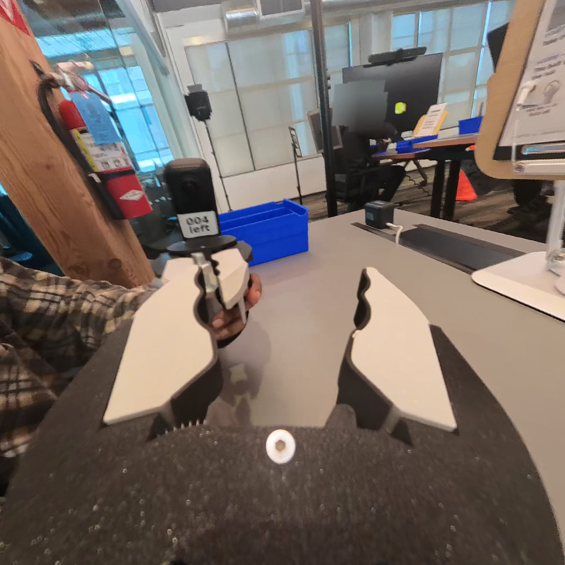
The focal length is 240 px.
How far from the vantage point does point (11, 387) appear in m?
0.280

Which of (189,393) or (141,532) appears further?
(189,393)

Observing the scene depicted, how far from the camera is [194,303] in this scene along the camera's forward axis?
9.4 centimetres

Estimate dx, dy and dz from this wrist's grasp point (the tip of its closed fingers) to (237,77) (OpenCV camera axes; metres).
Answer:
(-0.806, -3.668, 4.116)

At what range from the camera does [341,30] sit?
426.7 centimetres

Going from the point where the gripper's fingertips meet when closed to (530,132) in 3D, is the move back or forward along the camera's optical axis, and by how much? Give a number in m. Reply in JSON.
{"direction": "forward", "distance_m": 0.139}

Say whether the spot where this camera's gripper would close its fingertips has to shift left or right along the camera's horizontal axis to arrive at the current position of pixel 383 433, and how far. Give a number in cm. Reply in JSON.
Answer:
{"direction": "right", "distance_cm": 2.7}

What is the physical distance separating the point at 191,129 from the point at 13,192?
4.367 meters

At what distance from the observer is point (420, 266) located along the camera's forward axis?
43.2 centimetres

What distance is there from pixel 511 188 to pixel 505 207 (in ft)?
3.257

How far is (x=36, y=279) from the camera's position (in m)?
0.371

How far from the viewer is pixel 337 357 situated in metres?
0.286

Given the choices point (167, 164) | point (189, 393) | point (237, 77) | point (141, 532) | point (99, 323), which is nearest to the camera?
point (141, 532)

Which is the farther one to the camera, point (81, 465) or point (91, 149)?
point (91, 149)

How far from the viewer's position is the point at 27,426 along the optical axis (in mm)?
278

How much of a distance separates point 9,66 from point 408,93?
483.7cm

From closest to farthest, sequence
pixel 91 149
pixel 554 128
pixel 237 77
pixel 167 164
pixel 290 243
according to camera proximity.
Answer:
pixel 167 164
pixel 554 128
pixel 290 243
pixel 91 149
pixel 237 77

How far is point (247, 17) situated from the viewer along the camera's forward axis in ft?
11.184

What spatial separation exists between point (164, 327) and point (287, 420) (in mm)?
195

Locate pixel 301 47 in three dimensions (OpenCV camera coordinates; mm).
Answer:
(350, -4270, 4307)

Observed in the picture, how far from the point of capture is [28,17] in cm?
271.6

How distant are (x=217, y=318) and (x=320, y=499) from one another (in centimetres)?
21.4

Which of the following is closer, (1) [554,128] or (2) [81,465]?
(2) [81,465]

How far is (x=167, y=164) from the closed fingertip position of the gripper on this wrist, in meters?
0.173

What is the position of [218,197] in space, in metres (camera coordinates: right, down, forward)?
(-1.285, -1.703, 4.738)

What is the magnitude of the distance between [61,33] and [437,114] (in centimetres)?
468.5

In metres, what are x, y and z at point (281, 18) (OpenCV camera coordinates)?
(-0.011, -3.837, 3.440)
